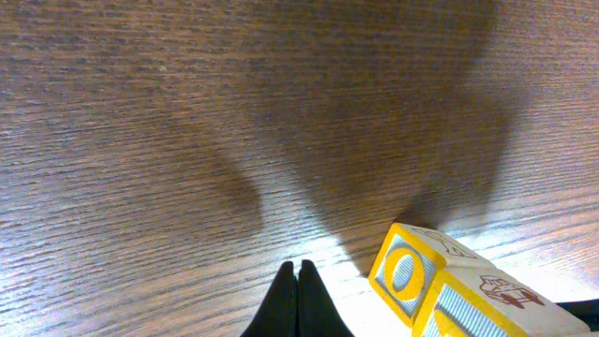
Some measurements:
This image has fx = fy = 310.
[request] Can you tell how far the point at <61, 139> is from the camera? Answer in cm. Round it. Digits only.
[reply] 8
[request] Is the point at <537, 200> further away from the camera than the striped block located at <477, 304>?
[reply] yep
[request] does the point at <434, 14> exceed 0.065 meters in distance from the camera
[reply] yep
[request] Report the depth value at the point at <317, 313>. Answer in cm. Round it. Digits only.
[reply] 6
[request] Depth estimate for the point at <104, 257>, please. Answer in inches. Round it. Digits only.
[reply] 4
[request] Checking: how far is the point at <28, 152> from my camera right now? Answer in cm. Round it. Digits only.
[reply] 8
